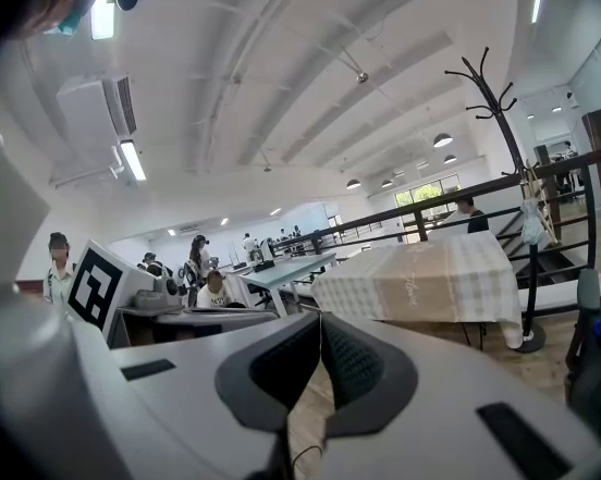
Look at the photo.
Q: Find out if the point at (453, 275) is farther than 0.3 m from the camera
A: Yes
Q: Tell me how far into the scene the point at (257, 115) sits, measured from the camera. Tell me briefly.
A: Around 2.91 m.
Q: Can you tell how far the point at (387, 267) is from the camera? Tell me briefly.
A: It's 0.78 m away.
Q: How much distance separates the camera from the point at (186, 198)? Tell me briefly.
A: Looks like 3.89 m.
